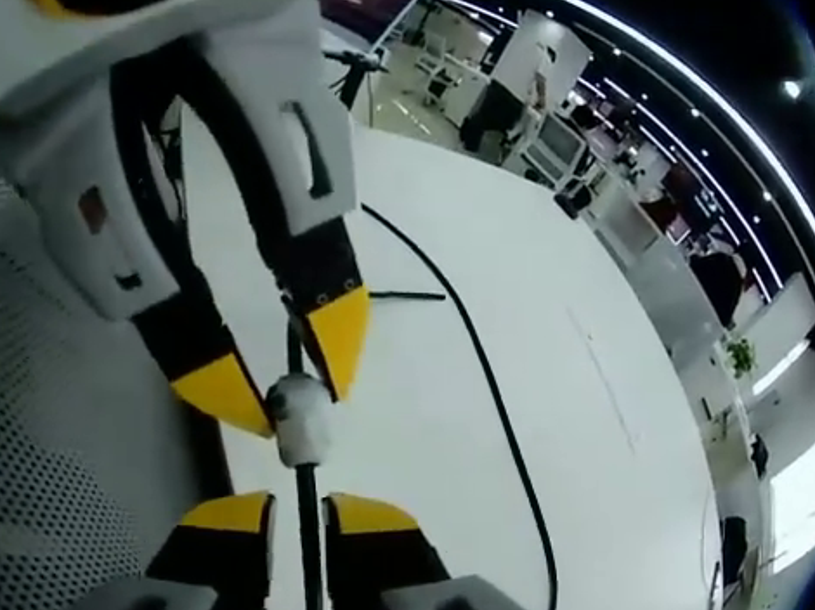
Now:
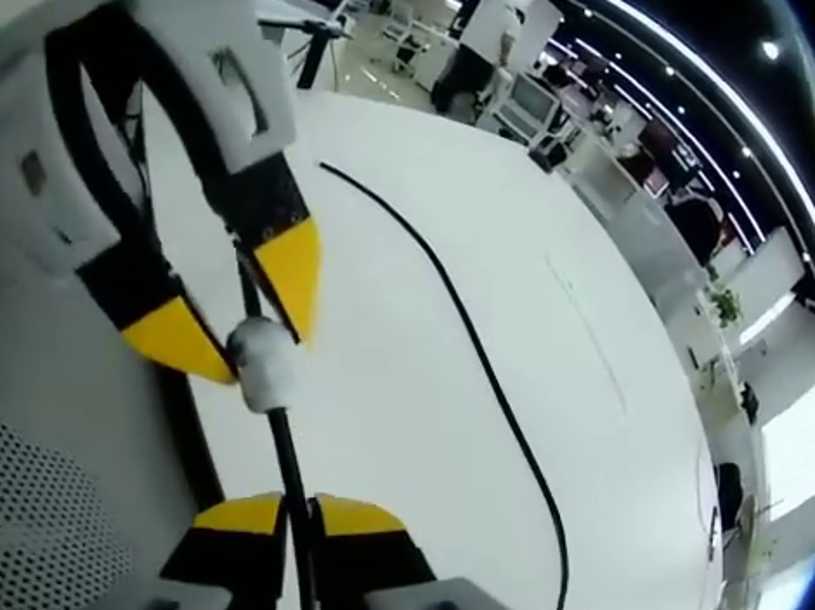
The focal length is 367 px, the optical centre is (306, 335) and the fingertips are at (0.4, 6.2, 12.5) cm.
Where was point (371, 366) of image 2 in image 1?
[396, 414]
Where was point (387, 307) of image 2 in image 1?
[415, 356]
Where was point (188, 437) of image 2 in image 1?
[210, 465]
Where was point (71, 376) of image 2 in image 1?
[96, 390]
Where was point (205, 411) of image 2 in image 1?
[230, 444]
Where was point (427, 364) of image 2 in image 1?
[448, 415]
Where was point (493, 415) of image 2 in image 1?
[506, 466]
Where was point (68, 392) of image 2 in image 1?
[91, 405]
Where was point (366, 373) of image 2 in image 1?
[391, 420]
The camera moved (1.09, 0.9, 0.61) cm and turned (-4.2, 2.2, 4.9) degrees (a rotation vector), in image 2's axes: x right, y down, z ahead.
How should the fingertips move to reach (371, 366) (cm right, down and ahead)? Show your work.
In image 1: (396, 414)
Lens distortion: too large to triangulate
Estimated depth ≈ 29.7 cm
Right of the camera = (x - centre x) × depth / focal length = (371 - 306) × 29.7 / 367 = 5.3 cm
Down from the camera = (y - centre y) × depth / focal length = (366 - 335) × 29.7 / 367 = 2.5 cm
From the fingertips = (right, down, depth) - fingertips = (5.3, 2.5, 29.7) - (0.4, 6.2, 12.5) = (4.9, -3.7, 17.2) cm
Would the fingertips close on that exact spot? no
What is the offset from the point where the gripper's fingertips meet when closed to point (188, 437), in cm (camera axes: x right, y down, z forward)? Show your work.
In image 1: (210, 465)
Lens distortion: too large to triangulate
Estimated depth ≈ 23.0 cm
Right of the camera ≈ -7.9 cm
Down from the camera ≈ 6.8 cm
From the fingertips = (right, down, depth) - fingertips = (-7.9, 6.8, 23.0) - (0.4, 6.2, 12.5) = (-8.3, 0.6, 10.5) cm
Would the fingertips close on that exact spot? no
